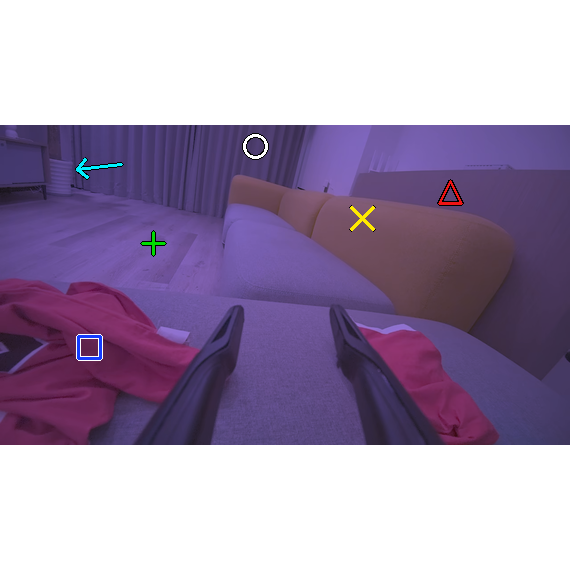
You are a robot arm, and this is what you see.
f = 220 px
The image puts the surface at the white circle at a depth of 10.0 feet.
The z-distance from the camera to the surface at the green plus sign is 5.3 feet.
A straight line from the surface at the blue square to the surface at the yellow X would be 3.8 feet long.
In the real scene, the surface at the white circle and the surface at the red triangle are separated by 9.5 feet, point to point.
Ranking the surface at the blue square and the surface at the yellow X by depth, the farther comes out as the surface at the yellow X.
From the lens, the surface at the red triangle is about 3.2 feet away.
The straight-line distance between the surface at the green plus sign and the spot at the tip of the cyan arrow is 7.7 feet.
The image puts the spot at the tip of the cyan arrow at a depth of 8.7 feet.
